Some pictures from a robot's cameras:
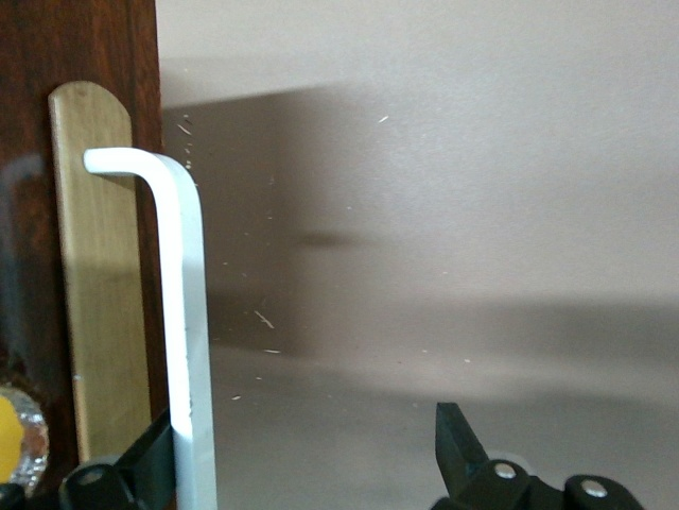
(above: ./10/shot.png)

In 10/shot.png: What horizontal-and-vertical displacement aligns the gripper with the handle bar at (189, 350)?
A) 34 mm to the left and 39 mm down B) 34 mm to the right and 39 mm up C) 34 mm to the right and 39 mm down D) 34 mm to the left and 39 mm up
D) 34 mm to the left and 39 mm up
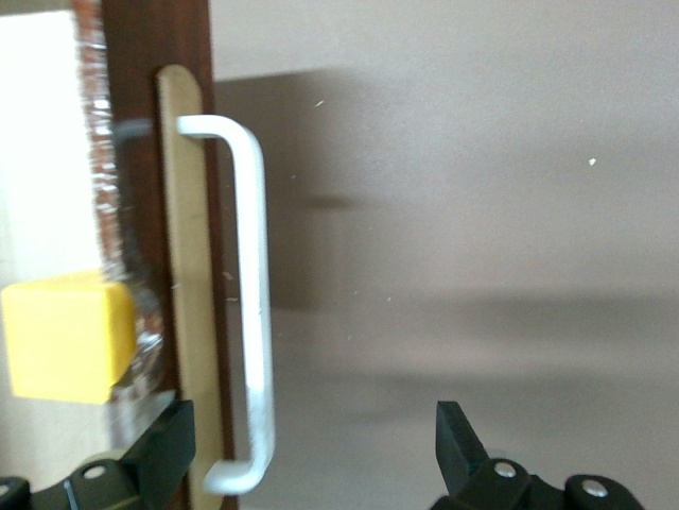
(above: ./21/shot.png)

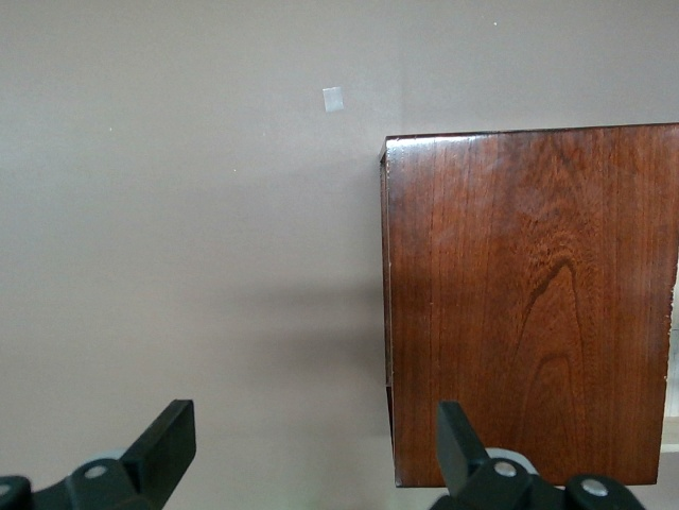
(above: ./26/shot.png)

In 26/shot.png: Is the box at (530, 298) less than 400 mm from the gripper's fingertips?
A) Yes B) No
A) Yes
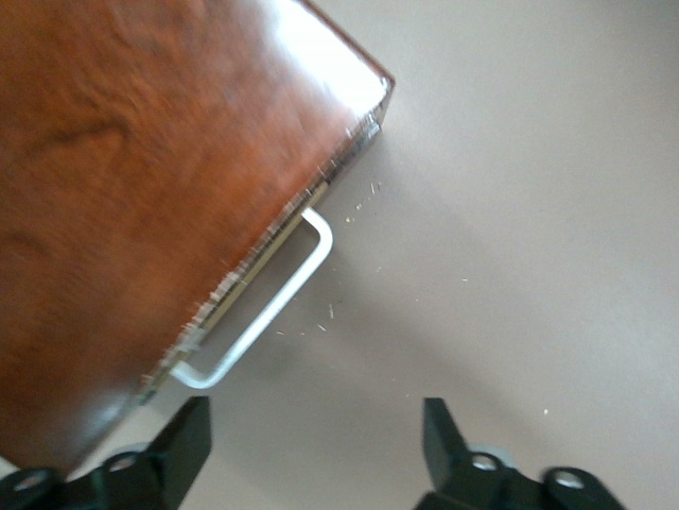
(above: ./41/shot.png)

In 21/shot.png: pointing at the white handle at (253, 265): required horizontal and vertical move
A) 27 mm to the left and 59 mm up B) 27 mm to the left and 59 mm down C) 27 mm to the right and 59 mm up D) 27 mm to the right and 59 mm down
A) 27 mm to the left and 59 mm up
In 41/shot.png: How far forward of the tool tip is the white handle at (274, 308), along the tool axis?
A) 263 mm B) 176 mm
B) 176 mm
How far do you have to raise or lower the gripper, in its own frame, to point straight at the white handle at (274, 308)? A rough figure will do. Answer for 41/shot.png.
7 mm up
